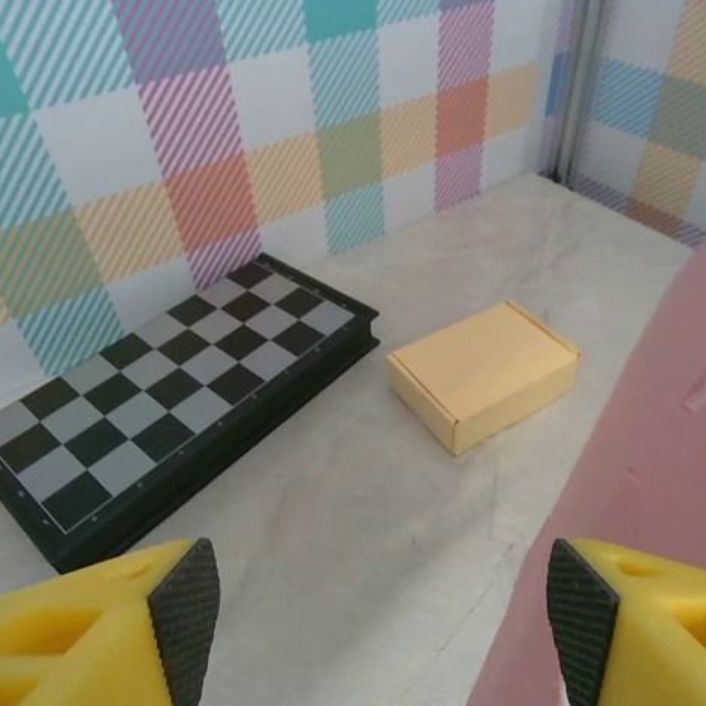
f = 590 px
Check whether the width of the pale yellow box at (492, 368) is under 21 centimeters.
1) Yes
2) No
1) Yes
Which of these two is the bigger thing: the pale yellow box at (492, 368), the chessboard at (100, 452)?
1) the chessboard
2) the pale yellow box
1) the chessboard
